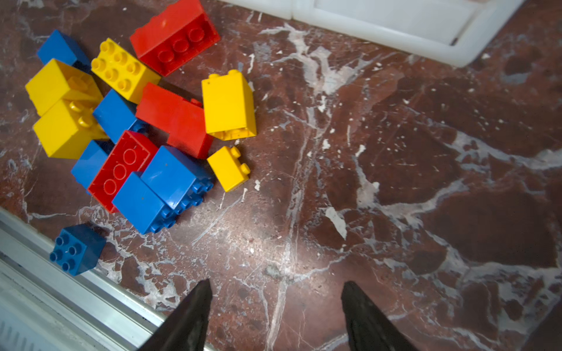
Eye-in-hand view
If the gripper stays where it is, which is closer to its fingertips, the small yellow brick seen at 231,173 or the blue lego seen at 79,244? -> the small yellow brick
The blue lego seen at 79,244: which way does the yellow lego seen at 227,91 have to move to get there, right or left? -> left
Direction in the image for moving the blue lego seen at 79,244 to the yellow lego seen at 227,91? Answer up or down. -> up
